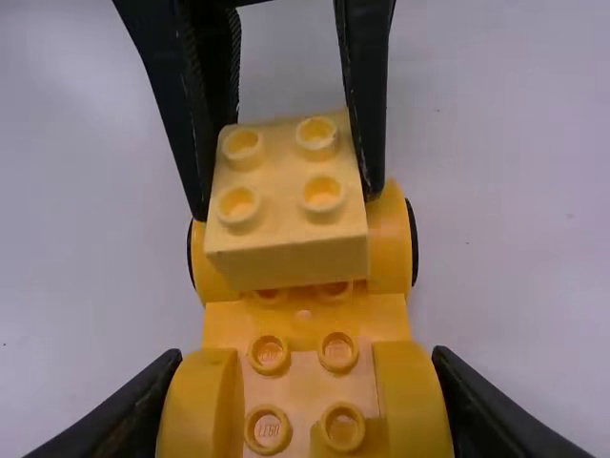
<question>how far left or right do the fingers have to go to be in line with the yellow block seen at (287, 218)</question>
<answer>left by 0.005 m</answer>
